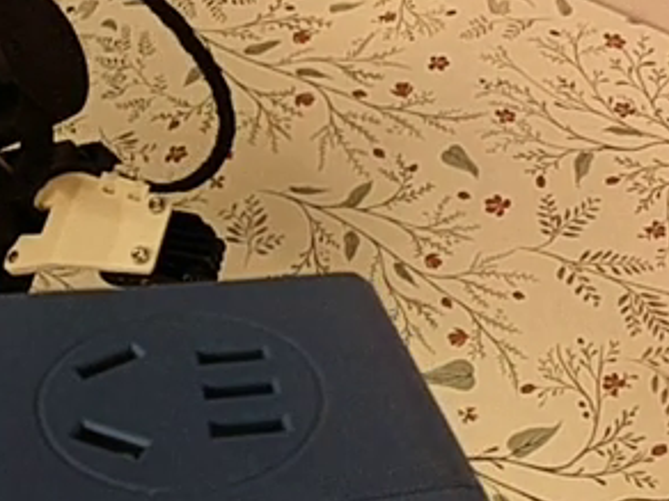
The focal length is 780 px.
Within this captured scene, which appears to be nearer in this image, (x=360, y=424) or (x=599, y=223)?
(x=360, y=424)

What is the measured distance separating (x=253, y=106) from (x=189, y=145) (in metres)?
0.058

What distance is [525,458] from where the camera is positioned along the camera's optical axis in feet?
1.353

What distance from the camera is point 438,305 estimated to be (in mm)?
472

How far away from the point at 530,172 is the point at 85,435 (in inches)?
18.83

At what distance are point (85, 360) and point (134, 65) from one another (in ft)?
1.945

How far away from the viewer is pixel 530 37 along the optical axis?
23.53 inches

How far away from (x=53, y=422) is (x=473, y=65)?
1.809ft

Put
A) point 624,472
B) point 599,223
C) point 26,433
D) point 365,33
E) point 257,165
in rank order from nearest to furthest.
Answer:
point 26,433, point 624,472, point 599,223, point 257,165, point 365,33

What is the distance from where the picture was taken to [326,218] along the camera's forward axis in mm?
520

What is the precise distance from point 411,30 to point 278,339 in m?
0.562

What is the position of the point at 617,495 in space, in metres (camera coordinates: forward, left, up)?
(0.394, -0.156, -0.131)

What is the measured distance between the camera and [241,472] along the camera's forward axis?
0.237 ft

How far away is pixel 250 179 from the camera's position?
0.546 meters

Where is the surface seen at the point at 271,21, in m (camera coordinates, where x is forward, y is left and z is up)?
(0.644, 0.051, 0.194)

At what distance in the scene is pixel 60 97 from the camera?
0.275 m

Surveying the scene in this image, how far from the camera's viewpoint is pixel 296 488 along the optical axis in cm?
7.2

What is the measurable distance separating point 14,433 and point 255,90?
0.544 metres

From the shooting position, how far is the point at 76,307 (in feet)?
0.306

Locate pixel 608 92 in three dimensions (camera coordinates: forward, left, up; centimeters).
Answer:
(55.5, -20.7, 11.4)

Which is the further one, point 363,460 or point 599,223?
point 599,223

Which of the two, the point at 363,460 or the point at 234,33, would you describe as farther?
the point at 234,33

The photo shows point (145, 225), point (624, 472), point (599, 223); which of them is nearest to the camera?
point (145, 225)
